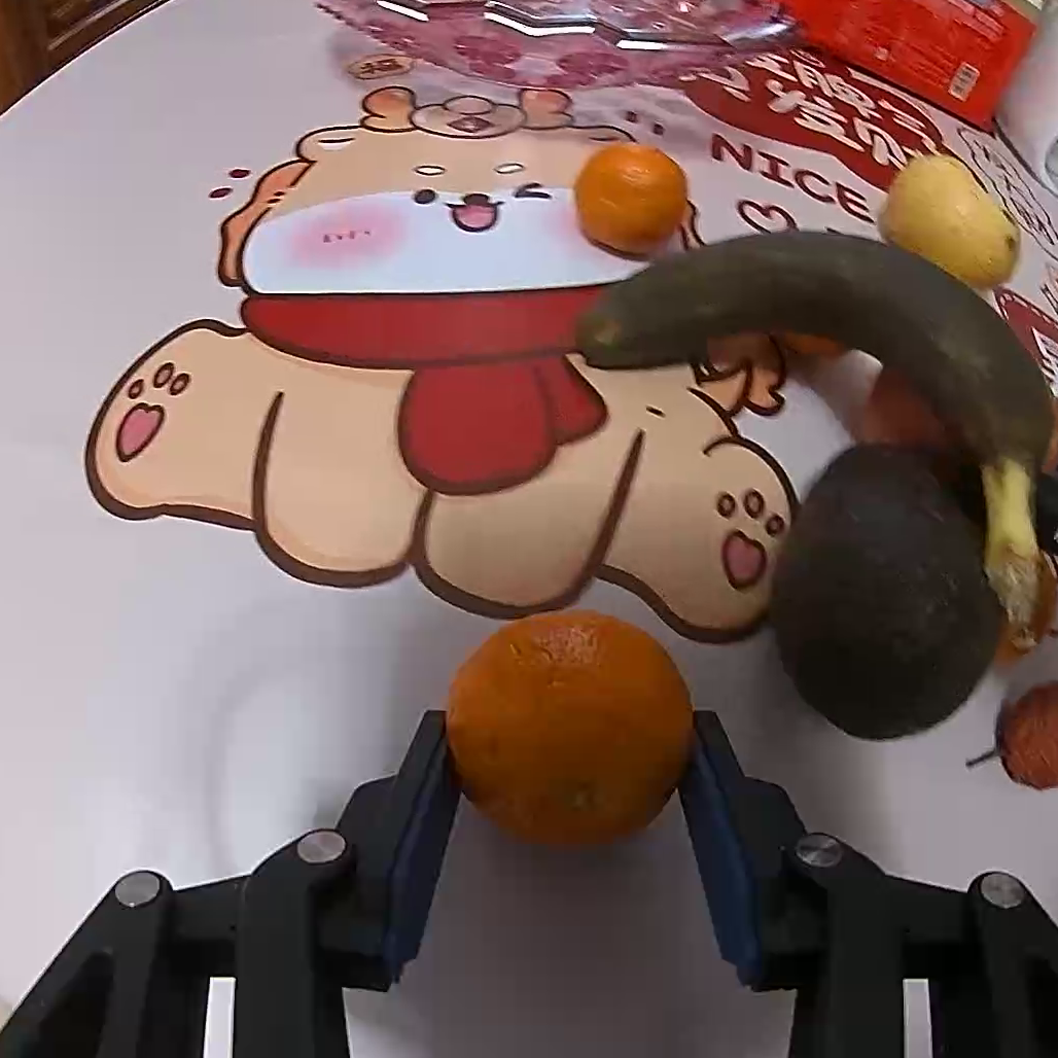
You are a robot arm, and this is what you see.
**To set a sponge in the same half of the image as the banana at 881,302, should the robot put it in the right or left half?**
right

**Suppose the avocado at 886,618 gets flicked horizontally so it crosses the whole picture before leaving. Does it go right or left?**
left

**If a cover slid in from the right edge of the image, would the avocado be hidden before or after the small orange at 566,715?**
before

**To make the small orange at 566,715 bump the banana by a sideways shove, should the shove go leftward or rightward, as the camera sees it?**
rightward

